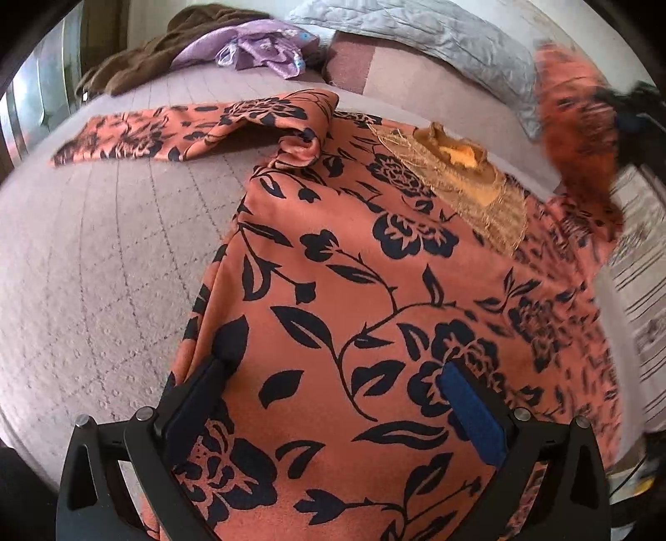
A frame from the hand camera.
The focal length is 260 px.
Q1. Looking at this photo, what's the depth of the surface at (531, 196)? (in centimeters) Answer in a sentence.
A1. It's 35.2cm away.

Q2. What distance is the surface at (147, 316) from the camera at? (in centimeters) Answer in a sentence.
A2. I'd say 10.8cm.

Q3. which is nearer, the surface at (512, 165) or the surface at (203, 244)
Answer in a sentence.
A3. The closer one is the surface at (203, 244).

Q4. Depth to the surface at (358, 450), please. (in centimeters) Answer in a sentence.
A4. I'd say 10.0cm.

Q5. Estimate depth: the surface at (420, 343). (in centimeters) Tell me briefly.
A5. Roughly 13.7cm.

